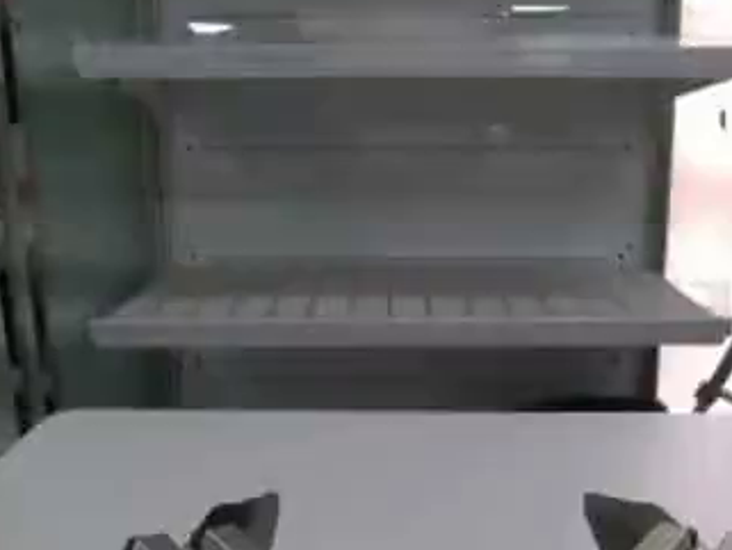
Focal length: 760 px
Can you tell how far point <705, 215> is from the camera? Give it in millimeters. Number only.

1389

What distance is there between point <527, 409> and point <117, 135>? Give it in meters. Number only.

0.841

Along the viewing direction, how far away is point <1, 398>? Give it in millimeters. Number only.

1421

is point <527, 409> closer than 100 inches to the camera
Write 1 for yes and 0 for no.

1

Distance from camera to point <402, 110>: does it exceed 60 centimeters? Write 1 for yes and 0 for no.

1

